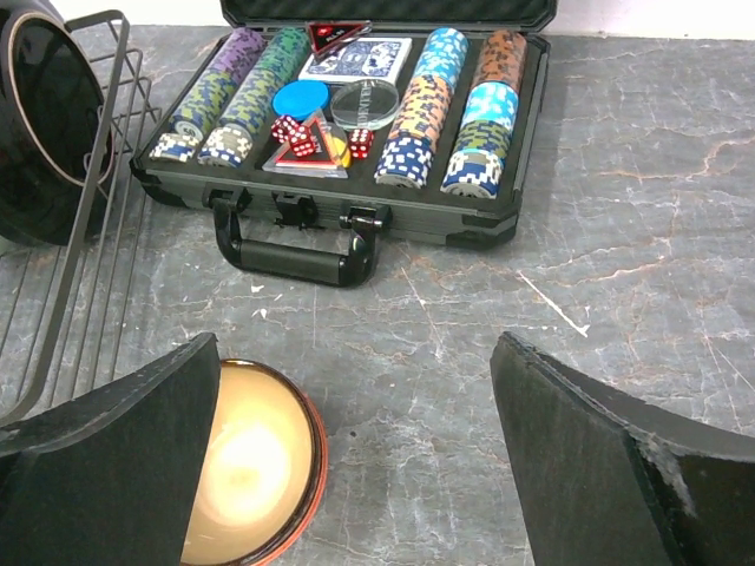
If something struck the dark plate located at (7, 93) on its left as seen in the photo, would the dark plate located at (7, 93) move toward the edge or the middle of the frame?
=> The middle.
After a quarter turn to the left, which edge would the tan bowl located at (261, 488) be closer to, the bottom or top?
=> Bottom.
